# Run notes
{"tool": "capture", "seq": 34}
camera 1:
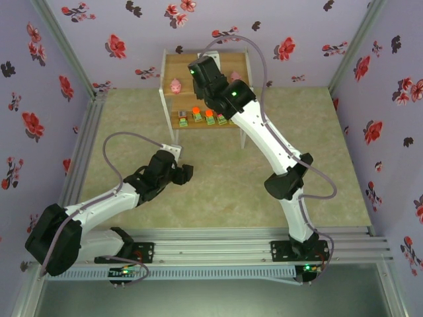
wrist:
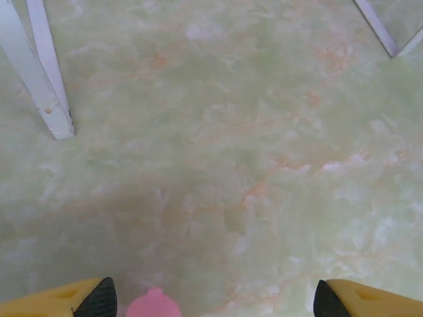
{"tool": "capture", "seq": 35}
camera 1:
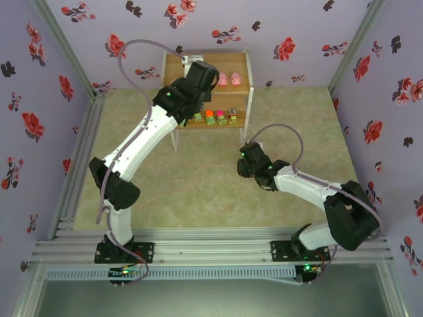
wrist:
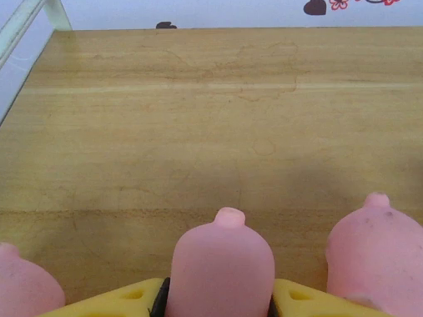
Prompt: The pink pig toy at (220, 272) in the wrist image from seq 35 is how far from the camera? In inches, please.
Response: about 2.9 inches

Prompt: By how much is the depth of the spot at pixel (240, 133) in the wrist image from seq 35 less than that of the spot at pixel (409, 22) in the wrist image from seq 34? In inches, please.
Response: 6.8 inches

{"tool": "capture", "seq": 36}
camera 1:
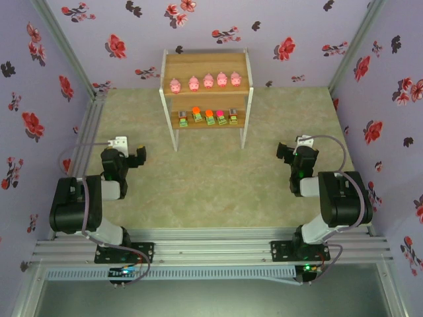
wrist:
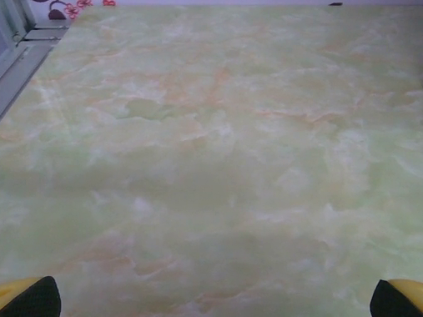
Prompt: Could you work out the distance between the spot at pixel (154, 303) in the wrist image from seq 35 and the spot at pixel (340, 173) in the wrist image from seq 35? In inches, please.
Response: about 3.5 inches

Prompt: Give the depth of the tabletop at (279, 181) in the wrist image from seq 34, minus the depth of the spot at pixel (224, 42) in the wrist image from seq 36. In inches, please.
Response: -4.9 inches

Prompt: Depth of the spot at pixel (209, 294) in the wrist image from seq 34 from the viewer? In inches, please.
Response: about 7.3 inches

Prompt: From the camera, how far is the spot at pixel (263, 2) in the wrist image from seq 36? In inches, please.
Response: about 16.3 inches

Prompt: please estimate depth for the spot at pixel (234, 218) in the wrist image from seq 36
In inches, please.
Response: about 7.7 inches

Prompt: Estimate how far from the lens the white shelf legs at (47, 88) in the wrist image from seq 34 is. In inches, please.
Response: about 6.5 inches

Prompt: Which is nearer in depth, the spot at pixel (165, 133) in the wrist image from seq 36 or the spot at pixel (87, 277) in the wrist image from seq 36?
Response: the spot at pixel (87, 277) in the wrist image from seq 36

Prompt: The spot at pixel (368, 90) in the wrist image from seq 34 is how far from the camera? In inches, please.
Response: about 10.7 inches

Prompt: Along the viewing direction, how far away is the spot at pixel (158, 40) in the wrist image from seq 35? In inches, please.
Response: about 7.5 inches

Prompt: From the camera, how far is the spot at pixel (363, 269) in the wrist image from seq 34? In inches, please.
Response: about 8.1 inches

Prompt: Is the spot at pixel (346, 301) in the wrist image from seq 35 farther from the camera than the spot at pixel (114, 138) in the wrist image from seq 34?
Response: no

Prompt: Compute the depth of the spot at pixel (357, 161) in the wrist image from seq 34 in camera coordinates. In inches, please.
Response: about 9.4 inches

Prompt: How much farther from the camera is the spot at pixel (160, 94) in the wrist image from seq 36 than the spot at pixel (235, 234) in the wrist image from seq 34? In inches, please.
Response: 3.2 inches

